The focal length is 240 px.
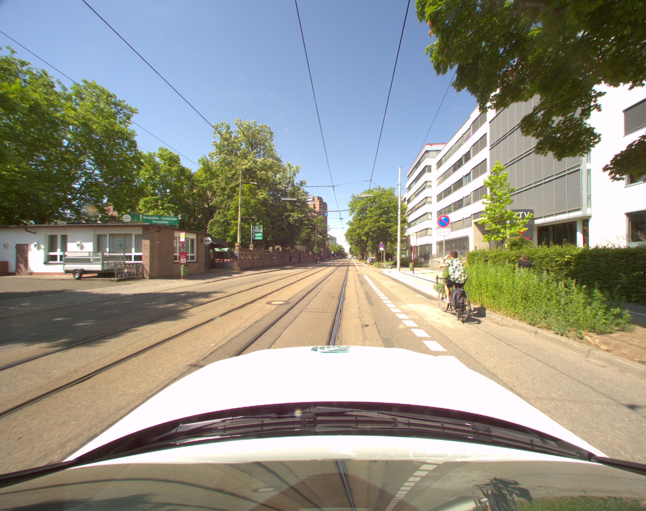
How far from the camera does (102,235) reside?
625 inches

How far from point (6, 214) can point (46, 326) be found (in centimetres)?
3028

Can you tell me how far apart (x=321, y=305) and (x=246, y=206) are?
89.1 ft

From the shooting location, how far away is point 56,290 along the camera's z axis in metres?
10.0

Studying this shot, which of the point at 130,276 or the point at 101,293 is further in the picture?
the point at 130,276

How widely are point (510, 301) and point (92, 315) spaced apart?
35.1 feet

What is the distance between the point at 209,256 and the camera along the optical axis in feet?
72.5

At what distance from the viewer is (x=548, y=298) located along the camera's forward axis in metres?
5.76

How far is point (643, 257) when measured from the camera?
7149 mm

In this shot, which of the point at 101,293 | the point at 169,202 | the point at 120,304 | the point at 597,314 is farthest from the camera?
the point at 169,202

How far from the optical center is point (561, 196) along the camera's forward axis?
18.3 metres

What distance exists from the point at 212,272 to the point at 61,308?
45.4ft

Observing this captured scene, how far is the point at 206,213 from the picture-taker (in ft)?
157

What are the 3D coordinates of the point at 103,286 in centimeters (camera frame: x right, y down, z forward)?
(-1062, 153, 1146)

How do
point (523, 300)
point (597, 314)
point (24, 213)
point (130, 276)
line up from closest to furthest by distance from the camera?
point (597, 314), point (523, 300), point (130, 276), point (24, 213)

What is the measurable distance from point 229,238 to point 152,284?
652 inches

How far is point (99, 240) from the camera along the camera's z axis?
1583cm

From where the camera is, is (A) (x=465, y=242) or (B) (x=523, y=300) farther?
(A) (x=465, y=242)

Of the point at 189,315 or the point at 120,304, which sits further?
the point at 120,304

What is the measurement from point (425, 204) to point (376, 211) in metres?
19.6

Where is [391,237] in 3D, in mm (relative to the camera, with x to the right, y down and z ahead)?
(8772, -2207, 33072)

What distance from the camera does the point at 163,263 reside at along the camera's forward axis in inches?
640

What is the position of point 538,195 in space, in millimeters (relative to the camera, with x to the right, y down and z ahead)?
(18020, -4963, 20674)
